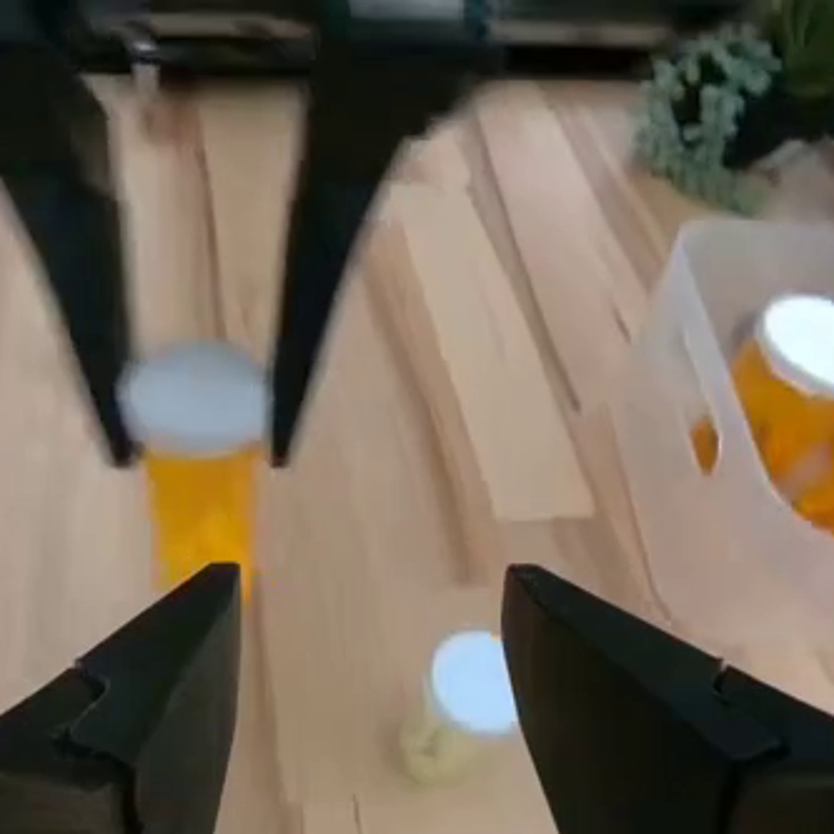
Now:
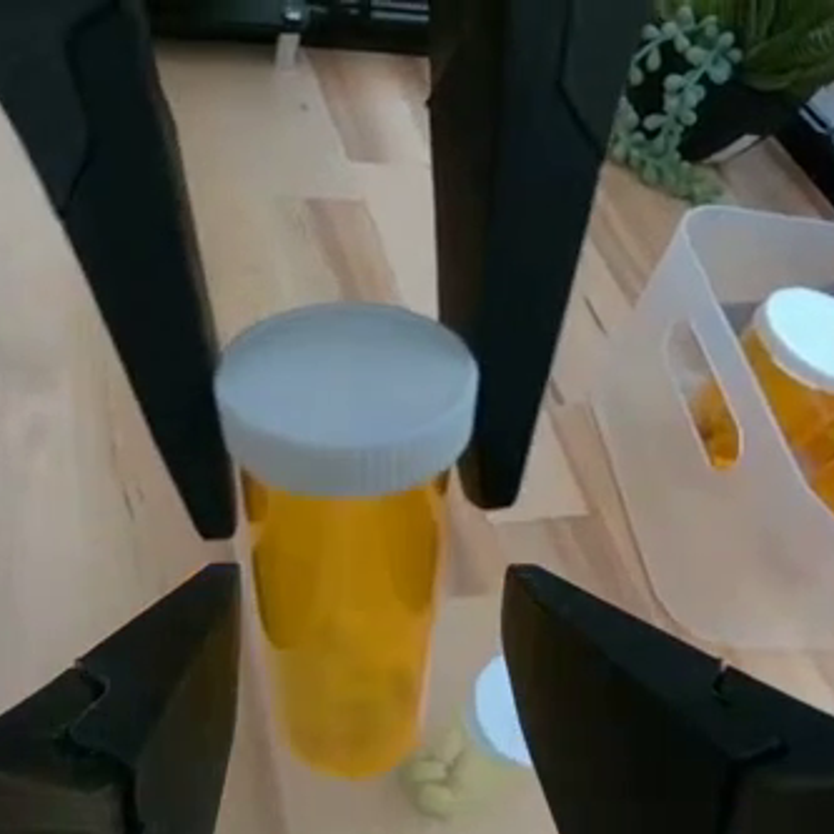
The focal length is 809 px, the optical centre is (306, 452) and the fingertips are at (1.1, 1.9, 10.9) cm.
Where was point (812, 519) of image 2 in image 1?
[775, 518]
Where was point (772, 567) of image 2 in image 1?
[752, 565]
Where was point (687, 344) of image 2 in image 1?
[681, 352]
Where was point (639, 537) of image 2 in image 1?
[644, 536]
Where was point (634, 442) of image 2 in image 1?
[643, 446]
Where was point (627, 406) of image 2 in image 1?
[637, 412]
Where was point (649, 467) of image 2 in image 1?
[655, 470]
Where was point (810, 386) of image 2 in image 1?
[806, 392]
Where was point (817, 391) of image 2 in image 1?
[814, 397]
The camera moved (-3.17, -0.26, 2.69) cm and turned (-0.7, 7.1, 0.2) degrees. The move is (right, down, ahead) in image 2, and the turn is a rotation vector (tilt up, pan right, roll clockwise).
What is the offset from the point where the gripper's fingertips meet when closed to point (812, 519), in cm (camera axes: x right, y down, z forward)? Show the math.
In image 1: (775, 518)
Lens distortion: small
Corrected for the turn = (775, 518) rotated by (0.7, -7.1, -0.2) degrees = (649, 503)
Shift in x = 649 - 812 = -163 px
Pixels from centre = 649 - 306 = 343 px
Depth = (focal length × move right - pixels from centre × move ahead) / shift = (809 × (-3.17) - 343 × 2.69) / (-163) = (-2564.53 - 922.67) / (-163) = -3487.2 / (-163) = 21.4 cm
Right of the camera ≈ 13.6 cm
Down from the camera ≈ 1.8 cm
Offset = (right, down, depth) - fingertips = (13.6, 1.8, 21.4) - (1.1, 1.9, 10.9) = (12.5, -0.1, 10.5) cm
Is that point where the fingertips would close? no
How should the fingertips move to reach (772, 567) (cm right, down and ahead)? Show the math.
In image 1: (752, 565)
Lens distortion: small
Corrected for the turn = (752, 565) rotated by (0.7, -7.1, -0.2) degrees = (629, 547)
Shift in x = 629 - 772 = -143 px
Pixels from centre = 629 - 306 = 323 px
Depth = (focal length × move right - pixels from centre × move ahead) / shift = (809 × (-3.17) - 323 × 2.69) / (-143) = (-2564.53 - 868.87) / (-143) = -3433.4 / (-143) = 24.0 cm
Right of the camera ≈ 14.0 cm
Down from the camera ≈ 3.4 cm
Offset = (right, down, depth) - fingertips = (14.0, 3.4, 24.0) - (1.1, 1.9, 10.9) = (12.9, 1.5, 13.1) cm
Is that point where the fingertips would close? no
